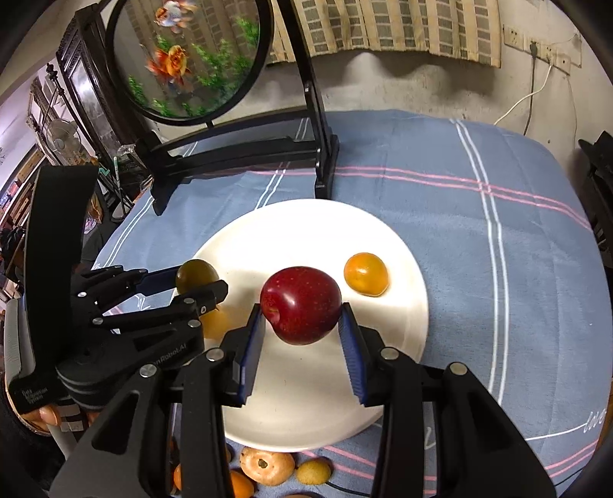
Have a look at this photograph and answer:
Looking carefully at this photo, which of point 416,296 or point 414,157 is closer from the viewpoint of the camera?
point 416,296

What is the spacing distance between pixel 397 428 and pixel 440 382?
31 millimetres

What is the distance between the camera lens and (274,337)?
0.212 meters

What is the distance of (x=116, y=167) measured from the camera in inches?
48.16

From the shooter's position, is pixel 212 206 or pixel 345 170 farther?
pixel 212 206

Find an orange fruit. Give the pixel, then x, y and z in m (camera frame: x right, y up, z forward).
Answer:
(366, 274), at (0.054, -0.021, 0.195)

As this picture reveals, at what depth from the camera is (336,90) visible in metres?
0.782

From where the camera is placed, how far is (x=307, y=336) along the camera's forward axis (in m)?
0.099

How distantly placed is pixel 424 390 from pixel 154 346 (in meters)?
0.110

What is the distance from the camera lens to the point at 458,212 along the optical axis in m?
0.226

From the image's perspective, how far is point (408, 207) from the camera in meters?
0.253

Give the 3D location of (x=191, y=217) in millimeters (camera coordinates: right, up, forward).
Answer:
(-184, 55, 355)

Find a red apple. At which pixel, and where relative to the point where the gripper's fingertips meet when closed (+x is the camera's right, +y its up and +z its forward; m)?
(301,307), offset (-0.002, 0.012, -0.030)

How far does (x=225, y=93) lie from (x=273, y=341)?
12.61 inches

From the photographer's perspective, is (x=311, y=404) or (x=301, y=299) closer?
(x=301, y=299)

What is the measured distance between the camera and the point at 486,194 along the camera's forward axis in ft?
0.735

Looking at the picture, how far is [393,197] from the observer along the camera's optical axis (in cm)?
26.8

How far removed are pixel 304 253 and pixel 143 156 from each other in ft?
1.241

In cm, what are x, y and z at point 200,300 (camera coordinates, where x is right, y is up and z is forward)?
(-6.9, -3.3, 14.5)
